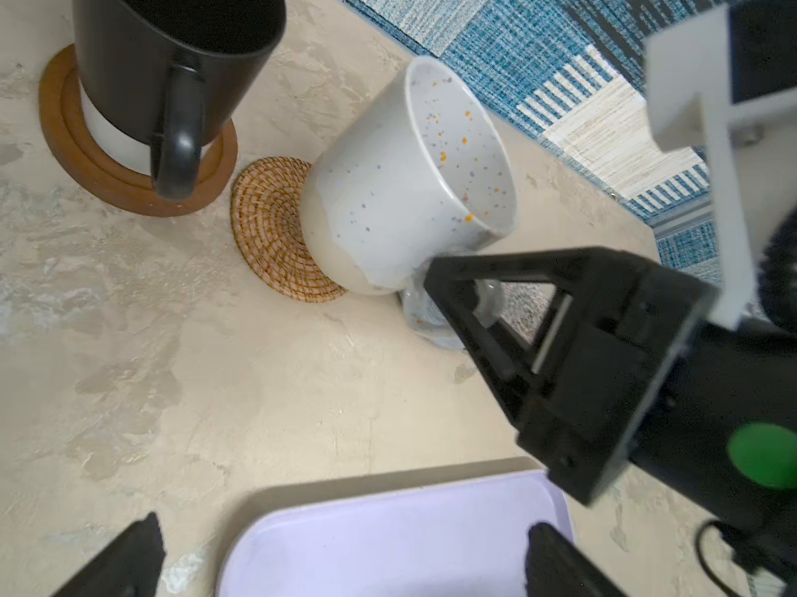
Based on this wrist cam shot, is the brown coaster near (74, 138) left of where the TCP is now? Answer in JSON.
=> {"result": true}
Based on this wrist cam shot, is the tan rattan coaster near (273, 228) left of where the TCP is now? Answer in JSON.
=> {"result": true}
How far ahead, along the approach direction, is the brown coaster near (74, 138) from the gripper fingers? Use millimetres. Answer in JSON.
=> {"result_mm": 179}
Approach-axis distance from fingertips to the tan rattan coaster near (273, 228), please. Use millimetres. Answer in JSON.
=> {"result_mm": 218}
